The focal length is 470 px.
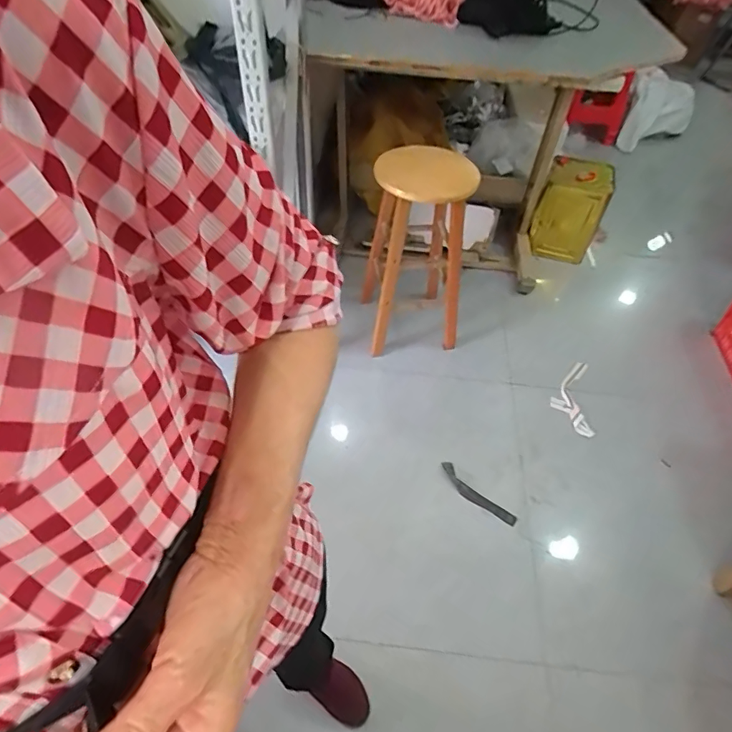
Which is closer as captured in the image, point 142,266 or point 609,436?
point 142,266

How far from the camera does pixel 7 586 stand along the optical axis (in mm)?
170

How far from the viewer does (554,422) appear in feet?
4.744

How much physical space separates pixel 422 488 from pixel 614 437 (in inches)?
25.02

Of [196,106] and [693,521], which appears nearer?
[196,106]

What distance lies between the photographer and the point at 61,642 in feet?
0.671

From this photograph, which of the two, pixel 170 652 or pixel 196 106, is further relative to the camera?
pixel 170 652

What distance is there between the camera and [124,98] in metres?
0.160

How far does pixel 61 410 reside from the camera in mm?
163

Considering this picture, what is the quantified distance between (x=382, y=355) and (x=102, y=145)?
1434 mm

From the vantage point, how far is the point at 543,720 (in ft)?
3.149

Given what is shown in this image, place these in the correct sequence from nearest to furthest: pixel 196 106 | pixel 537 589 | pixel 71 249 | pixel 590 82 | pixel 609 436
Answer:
pixel 71 249, pixel 196 106, pixel 537 589, pixel 590 82, pixel 609 436

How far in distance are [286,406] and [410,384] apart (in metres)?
1.260

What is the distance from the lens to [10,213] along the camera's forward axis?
0.443 feet

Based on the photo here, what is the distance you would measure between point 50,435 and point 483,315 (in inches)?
67.64

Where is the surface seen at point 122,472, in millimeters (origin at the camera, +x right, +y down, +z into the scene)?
(-100, 43, 193)

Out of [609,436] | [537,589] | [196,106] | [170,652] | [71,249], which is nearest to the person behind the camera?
[71,249]

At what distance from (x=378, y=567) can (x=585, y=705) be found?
0.508 meters

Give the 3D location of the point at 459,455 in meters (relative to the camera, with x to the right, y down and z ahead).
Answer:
(0.268, 0.256, 1.353)

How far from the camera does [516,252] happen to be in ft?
6.279

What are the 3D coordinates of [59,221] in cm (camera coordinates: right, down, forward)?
(-9.5, -4.4, 14.5)

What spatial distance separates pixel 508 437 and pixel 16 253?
54.21 inches

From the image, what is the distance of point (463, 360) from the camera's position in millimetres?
1619
